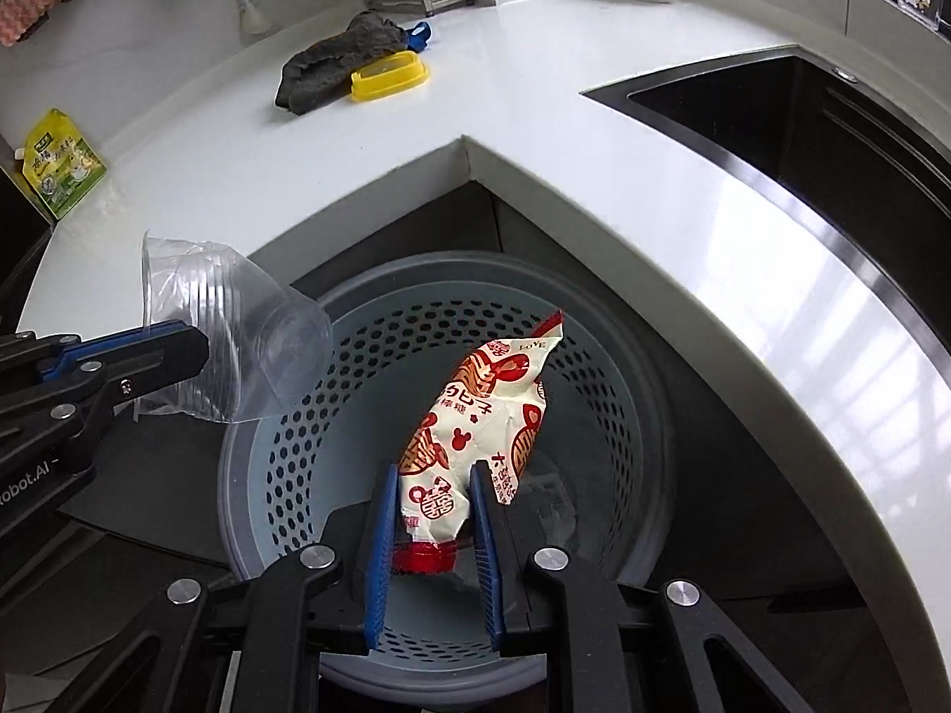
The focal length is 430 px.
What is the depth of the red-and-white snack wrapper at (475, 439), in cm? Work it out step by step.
Real size: about 3.7 cm
Edge pixels: (426, 415), (526, 465)
Apparent size = sqrt((526 - 426)^2 + (465 - 415)^2) = 112 px
Depth = focal length * real size / apparent size = 430 * 3.7 / 112 = 14.2 cm
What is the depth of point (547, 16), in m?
0.365
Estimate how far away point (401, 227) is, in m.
0.274
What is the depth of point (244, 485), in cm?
25.3
